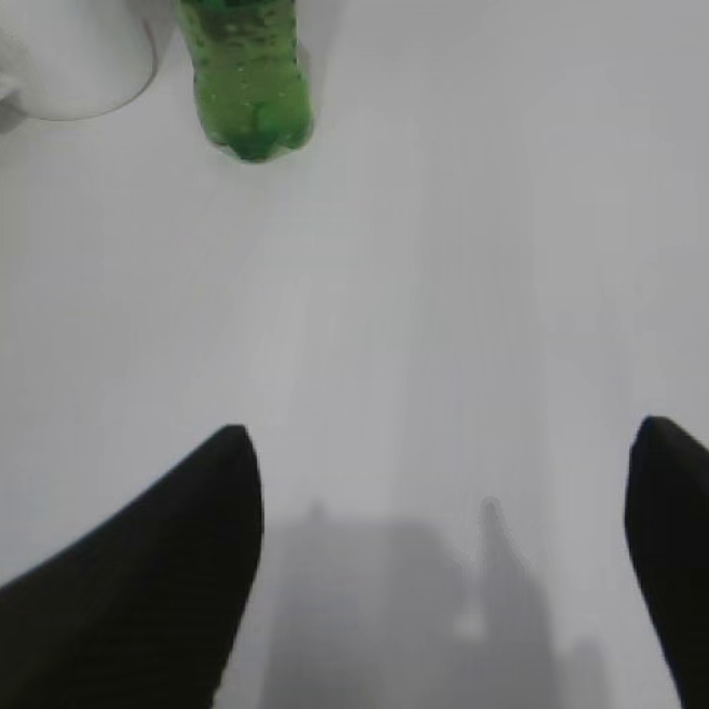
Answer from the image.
> If this photo were cut into a left photo and a right photo, which one, right or left, would the white mug mostly fit into?
left
> To shift a digital zoom from framing the white mug to framing the green bottle @ (251,87), which horizontal direction must the view pan in the image, right or left?
right
